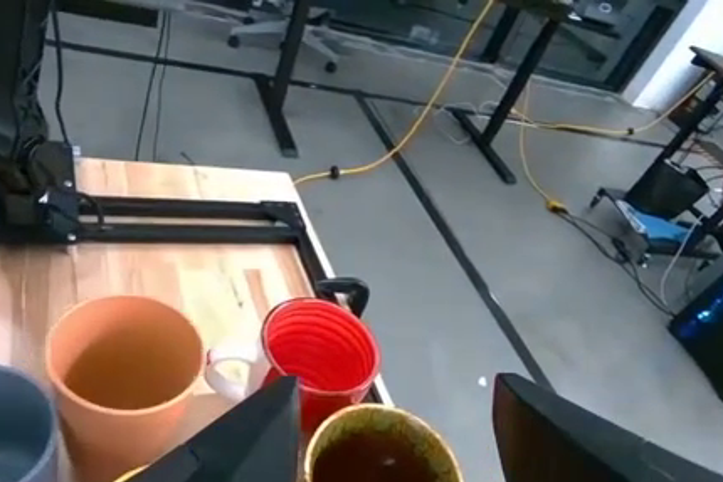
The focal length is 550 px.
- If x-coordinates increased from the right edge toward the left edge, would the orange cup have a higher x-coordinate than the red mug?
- yes
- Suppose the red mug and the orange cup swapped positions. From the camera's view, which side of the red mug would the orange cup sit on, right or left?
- right
